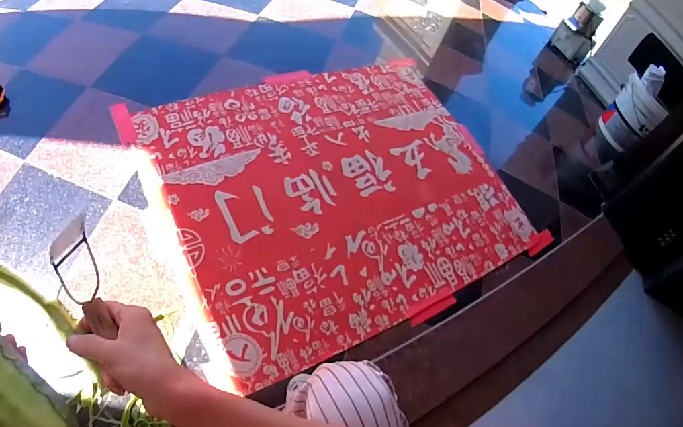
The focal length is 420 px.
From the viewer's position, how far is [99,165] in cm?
90.5

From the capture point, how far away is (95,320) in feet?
0.944

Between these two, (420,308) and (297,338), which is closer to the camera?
(297,338)

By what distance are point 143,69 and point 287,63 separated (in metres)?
0.477

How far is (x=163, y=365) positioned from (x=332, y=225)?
747mm

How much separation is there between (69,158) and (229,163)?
0.424 metres

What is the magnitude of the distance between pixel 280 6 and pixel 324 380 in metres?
1.534

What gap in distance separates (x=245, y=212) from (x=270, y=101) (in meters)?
0.411

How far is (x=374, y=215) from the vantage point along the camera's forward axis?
1067 millimetres

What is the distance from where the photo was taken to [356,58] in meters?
1.461

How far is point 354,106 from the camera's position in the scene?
1.281 meters

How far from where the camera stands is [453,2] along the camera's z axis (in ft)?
7.569

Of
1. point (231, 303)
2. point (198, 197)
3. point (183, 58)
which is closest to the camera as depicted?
point (231, 303)

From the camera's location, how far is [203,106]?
1.102m

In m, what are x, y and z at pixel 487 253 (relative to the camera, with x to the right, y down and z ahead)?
(0.419, 0.108, 1.130)

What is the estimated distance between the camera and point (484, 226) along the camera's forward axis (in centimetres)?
118.1

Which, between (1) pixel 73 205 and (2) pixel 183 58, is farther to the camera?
(2) pixel 183 58

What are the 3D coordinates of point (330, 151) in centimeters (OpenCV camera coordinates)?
(-2.8, -17.2, 115.4)

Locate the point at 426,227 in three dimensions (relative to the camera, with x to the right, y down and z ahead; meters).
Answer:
(0.229, 0.037, 1.103)

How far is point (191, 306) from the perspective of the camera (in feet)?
2.603

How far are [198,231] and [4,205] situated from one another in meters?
0.507

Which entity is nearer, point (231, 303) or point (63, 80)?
point (231, 303)

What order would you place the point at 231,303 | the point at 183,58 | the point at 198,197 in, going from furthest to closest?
the point at 183,58 → the point at 198,197 → the point at 231,303
